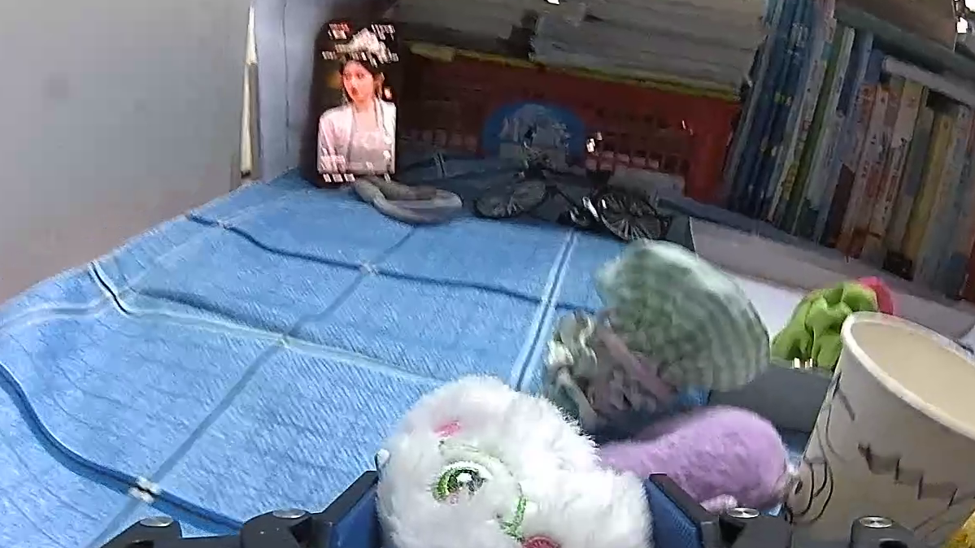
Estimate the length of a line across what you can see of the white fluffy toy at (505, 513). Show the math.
True size ≈ 5.8 cm
Edges: (379, 516), (648, 510)
Apparent size = √((648 - 379)² + (516 - 510)²) = 269 px
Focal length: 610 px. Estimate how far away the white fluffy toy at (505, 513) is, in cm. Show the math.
Distance from the camera = focal length · true size / apparent size = 610 · 5.8 / 269 = 13.2 cm
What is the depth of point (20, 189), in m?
0.234
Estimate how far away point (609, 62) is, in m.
0.514
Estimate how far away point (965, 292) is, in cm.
58.3
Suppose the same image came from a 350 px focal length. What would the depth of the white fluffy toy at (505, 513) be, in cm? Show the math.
Distance from the camera = focal length · true size / apparent size = 350 · 5.8 / 269 = 7.5 cm
